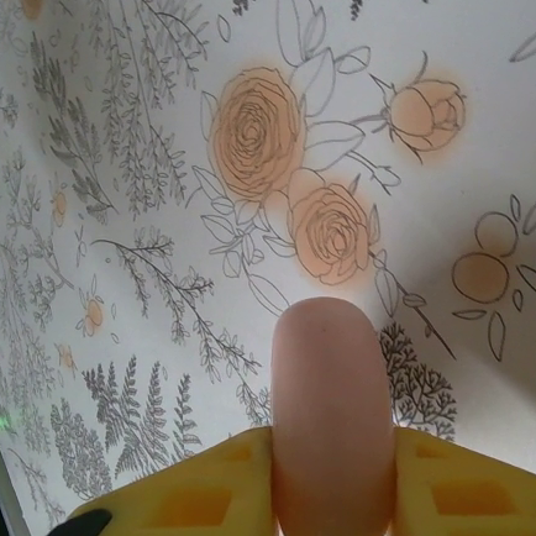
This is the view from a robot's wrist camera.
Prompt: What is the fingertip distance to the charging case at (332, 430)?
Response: 1.9 cm.

